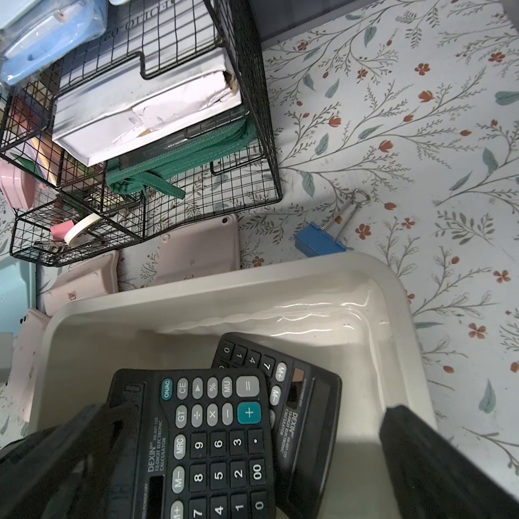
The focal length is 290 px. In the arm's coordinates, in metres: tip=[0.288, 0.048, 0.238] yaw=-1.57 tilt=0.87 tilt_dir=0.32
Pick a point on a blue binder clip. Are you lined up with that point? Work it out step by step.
Blue binder clip: at (321, 245)
Going straight down, the gripper lands at: (321, 386)
Error right in the image ≈ 0.008 m
Error up in the image ≈ 0.137 m
Image right, in the arm's axes = (cos(yaw), sin(yaw)) = (cos(-1.57), sin(-1.57)) = (0.001, -1.000)
Image up, in the arm's axes = (-sin(yaw), cos(yaw)) = (1.000, 0.001)
Move = error right × image right + error up × image up = 0.008 × (0.001, -1.000) + 0.137 × (1.000, 0.001) = (0.137, -0.008) m
New position = tip + move = (0.288, 0.048) + (0.137, -0.008) = (0.425, 0.040) m
Length of the move = √(0.137² + (-0.008)²) = 0.137 m
Lined up (within 0.02 m)? 0.137 ≥ 0.02, so no
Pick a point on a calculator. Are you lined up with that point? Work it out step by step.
Calculator: at (214, 440)
Going straight down, the gripper lands at: (321, 386)
Error right in the image ≈ -0.093 m
Error up in the image ≈ -0.043 m
Image right, in the arm's axes = (cos(yaw), sin(yaw)) = (cos(-1.57), sin(-1.57)) = (0.001, -1.000)
Image up, in the arm's axes = (-sin(yaw), cos(yaw)) = (1.000, 0.001)
Move = error right × image right + error up × image up = -0.093 × (0.001, -1.000) + (-0.043) × (1.000, 0.001) = (-0.043, 0.093) m
New position = tip + move = (0.288, 0.048) + (-0.043, 0.093) = (0.245, 0.141) m
Length of the move = √((-0.043)² + 0.093²) = 0.102 m
Lined up (within 0.02 m)? 0.102 ≥ 0.02, so no
